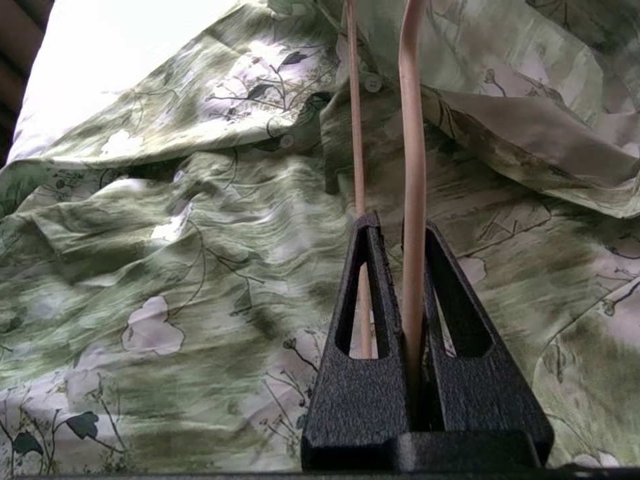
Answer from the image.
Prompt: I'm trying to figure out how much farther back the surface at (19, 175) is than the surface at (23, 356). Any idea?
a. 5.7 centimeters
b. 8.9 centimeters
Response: b

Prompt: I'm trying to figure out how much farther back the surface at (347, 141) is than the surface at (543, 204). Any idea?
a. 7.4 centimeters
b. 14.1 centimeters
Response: a

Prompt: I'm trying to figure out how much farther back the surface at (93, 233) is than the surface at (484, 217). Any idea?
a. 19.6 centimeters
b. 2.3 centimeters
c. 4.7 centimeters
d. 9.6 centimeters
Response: d

